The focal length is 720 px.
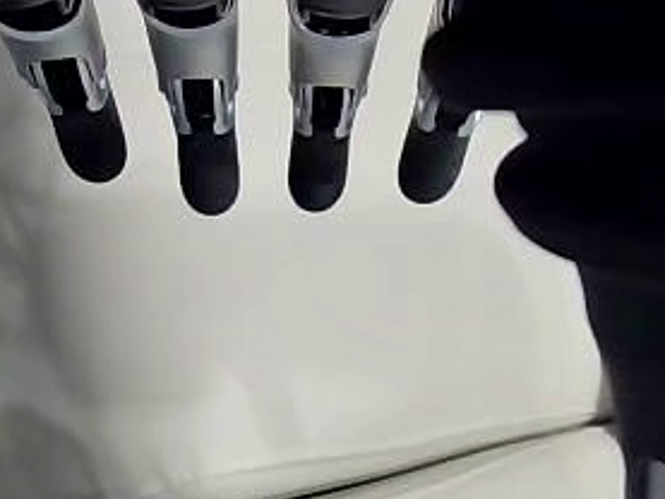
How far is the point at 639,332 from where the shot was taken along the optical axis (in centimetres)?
6.3

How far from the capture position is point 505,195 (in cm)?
6.7

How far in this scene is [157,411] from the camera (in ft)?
1.087

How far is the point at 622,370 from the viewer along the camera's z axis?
0.067 m

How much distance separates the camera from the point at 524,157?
6.5 centimetres

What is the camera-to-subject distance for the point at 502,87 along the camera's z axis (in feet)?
0.202

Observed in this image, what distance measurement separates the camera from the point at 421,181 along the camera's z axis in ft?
0.511

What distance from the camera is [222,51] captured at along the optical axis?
0.475ft
